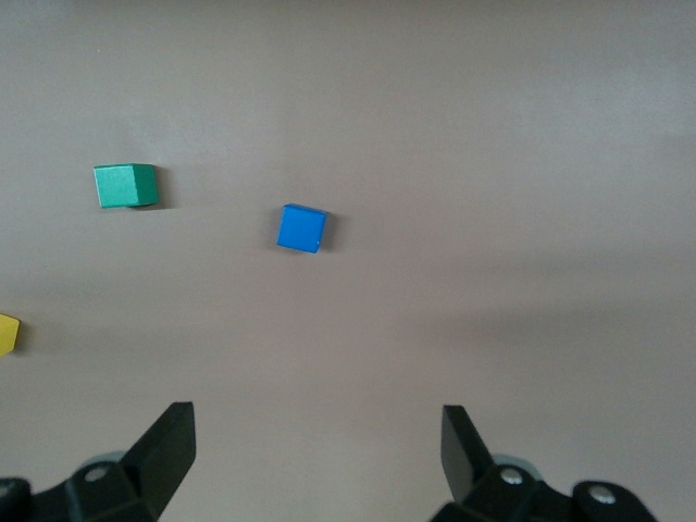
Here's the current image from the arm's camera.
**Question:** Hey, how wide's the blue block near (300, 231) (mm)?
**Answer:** 51 mm

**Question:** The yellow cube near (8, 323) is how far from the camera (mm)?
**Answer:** 574 mm

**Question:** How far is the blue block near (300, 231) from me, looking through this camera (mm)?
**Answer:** 505 mm

